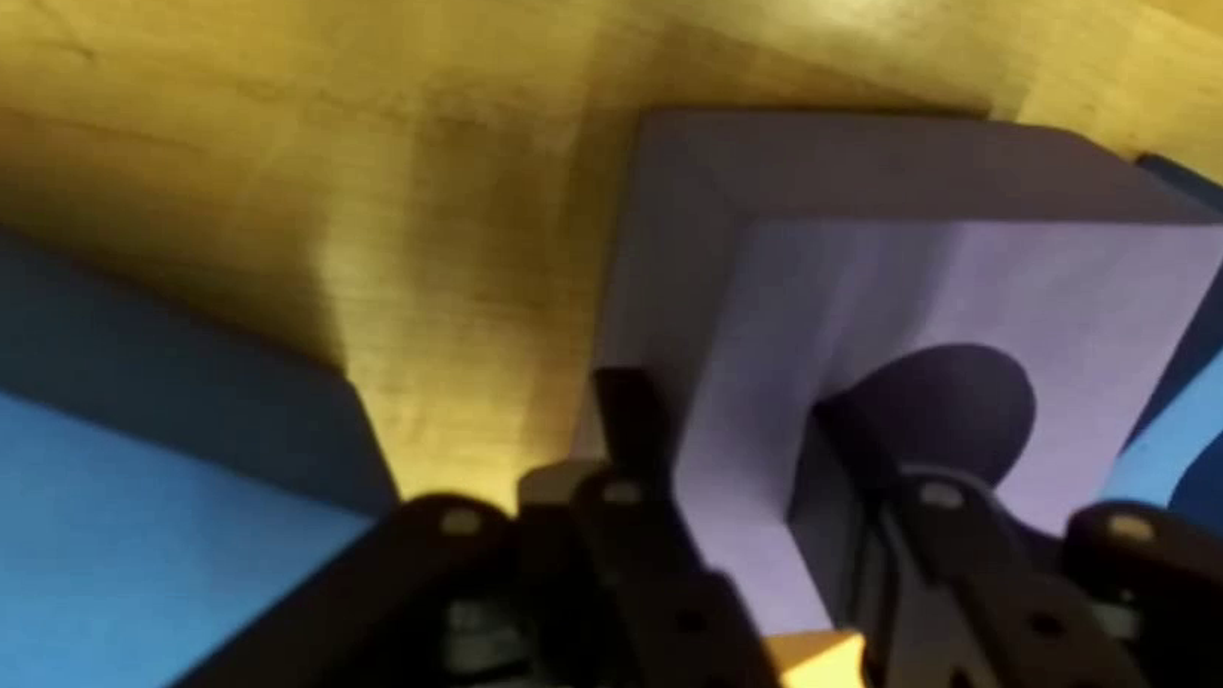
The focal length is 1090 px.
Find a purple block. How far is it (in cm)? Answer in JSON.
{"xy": [947, 268], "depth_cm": 14.3}
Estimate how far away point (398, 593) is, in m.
0.105
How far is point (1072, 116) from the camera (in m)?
0.198
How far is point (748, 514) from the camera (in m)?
0.157
